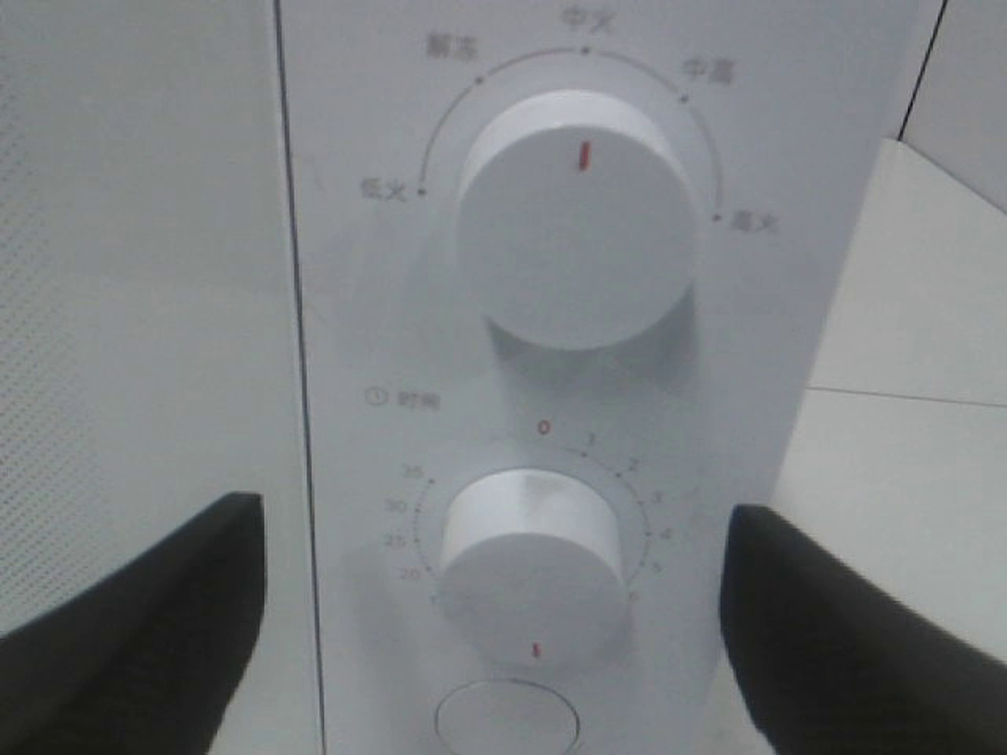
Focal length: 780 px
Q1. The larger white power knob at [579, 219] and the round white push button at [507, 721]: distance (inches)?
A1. About 5.3 inches, straight-line.

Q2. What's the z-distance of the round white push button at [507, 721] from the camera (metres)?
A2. The round white push button at [507, 721] sits about 0.193 metres away.

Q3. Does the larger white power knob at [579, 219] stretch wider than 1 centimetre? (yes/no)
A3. yes

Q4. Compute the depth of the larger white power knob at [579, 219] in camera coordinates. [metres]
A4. 0.114 metres.

